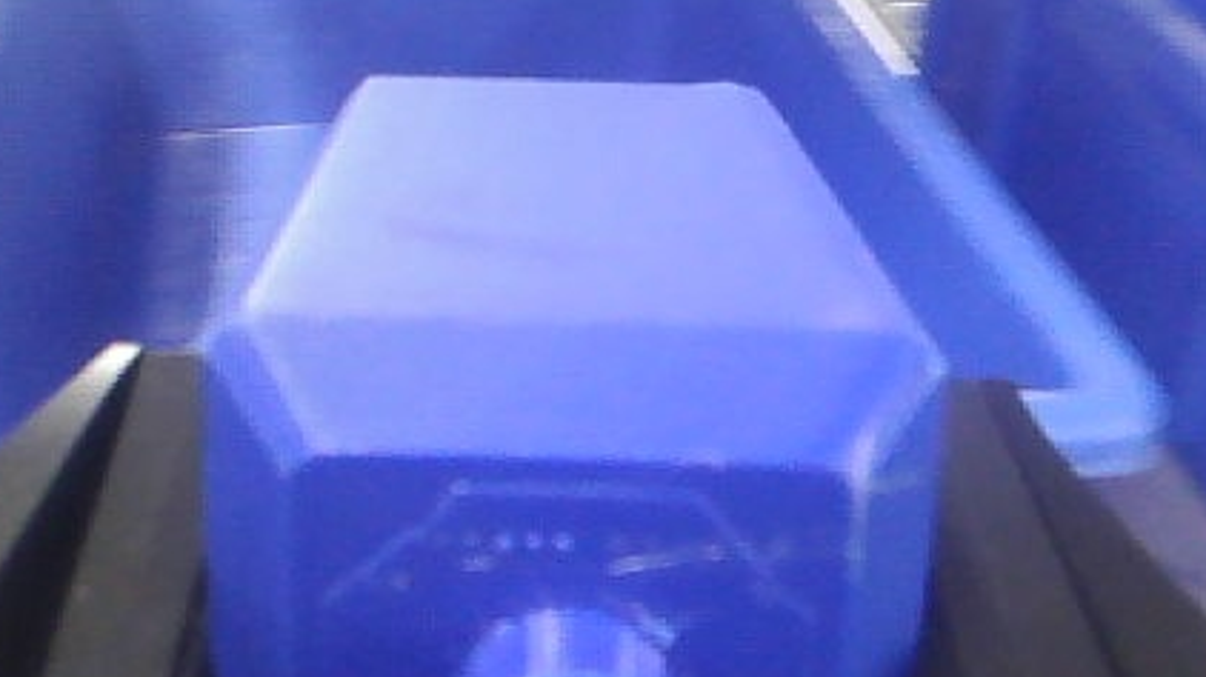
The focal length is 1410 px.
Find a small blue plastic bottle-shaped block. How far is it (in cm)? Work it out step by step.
Position in the image: (572, 392)
Endpoints: (210, 492), (933, 492)
Span in pixels = 933 - 210 = 723 px
Real span ≈ 4.2 cm
Depth = focal length · real span / span in pixels = 1410 · 4.2 / 723 = 8.2 cm
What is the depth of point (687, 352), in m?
0.08
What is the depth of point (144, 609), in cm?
8.8
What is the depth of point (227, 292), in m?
0.67
